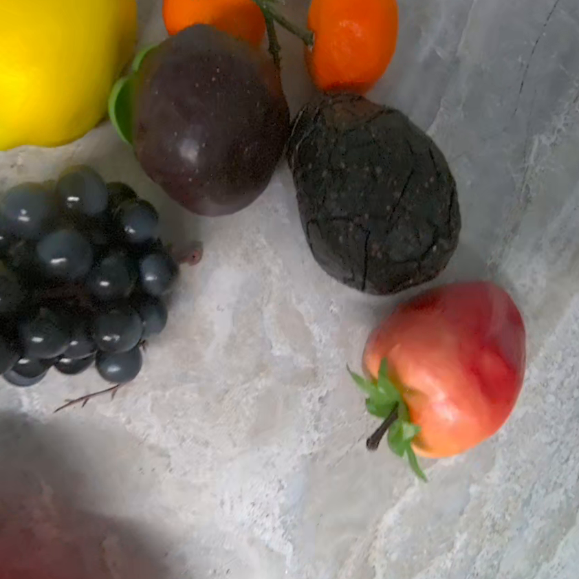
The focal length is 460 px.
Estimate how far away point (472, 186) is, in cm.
21.2
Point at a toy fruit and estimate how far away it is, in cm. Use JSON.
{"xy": [445, 352], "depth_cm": 16.7}
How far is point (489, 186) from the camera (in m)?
0.212
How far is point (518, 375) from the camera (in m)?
0.177
